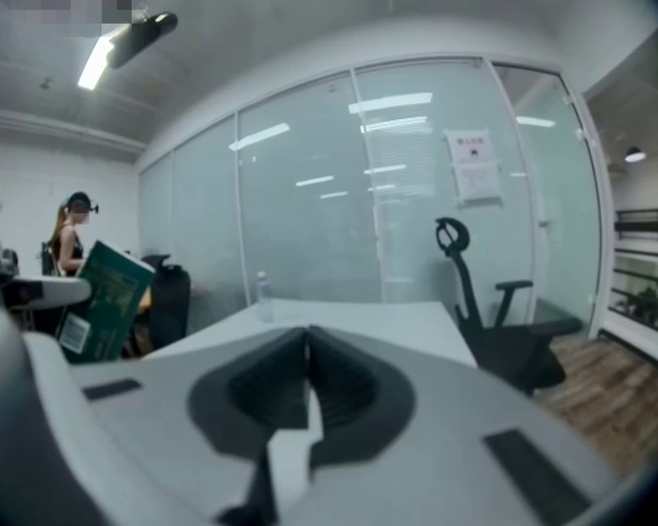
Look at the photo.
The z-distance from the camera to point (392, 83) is 95.6 centimeters.
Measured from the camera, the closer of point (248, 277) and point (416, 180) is point (416, 180).
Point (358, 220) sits 119.2 centimeters from the camera.
